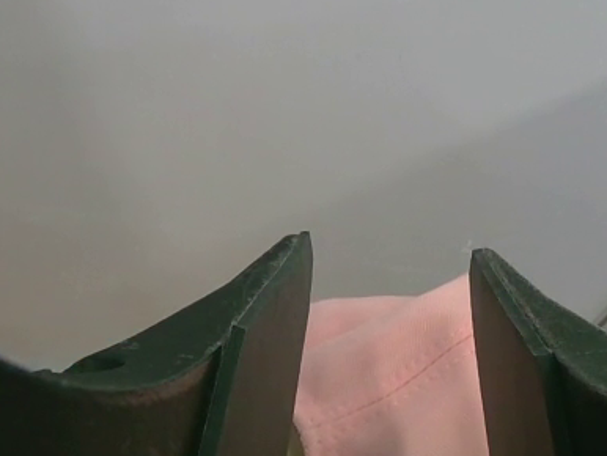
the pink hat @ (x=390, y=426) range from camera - 19 centimetres.
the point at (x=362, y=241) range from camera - 73 centimetres.
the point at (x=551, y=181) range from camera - 74 centimetres.
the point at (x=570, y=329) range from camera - 9 centimetres.
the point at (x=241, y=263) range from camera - 70 centimetres.
